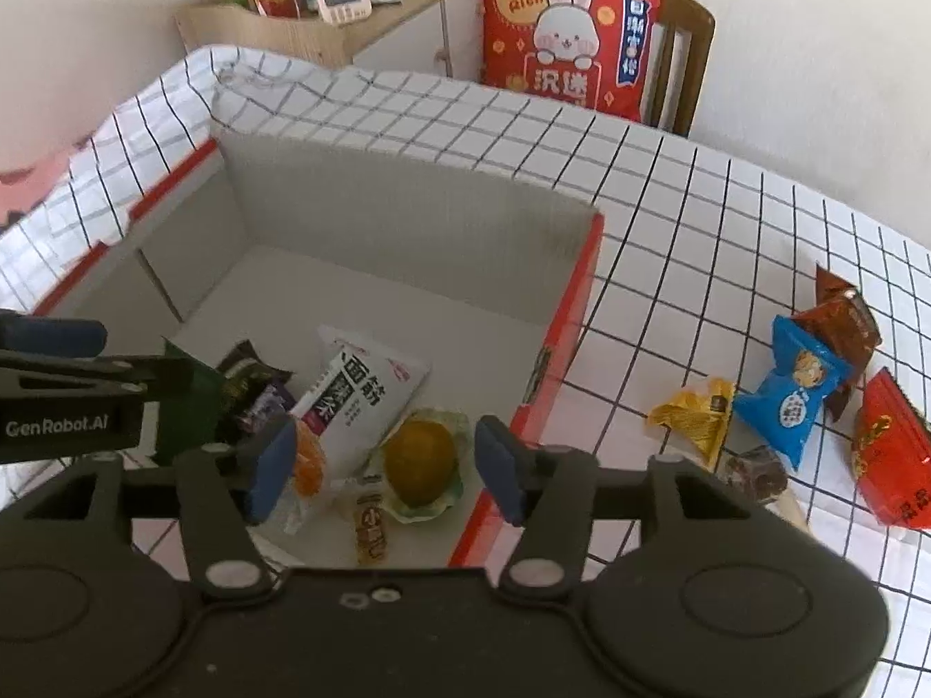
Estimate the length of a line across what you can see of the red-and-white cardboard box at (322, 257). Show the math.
Real size ≈ 15.5 cm
Edges: (296, 385), (346, 149)
Apparent size = sqrt((346 - 296)^2 + (385 - 149)^2) = 241 px
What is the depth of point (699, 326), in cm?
31.3
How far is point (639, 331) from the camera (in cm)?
31.9
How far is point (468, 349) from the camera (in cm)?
32.7
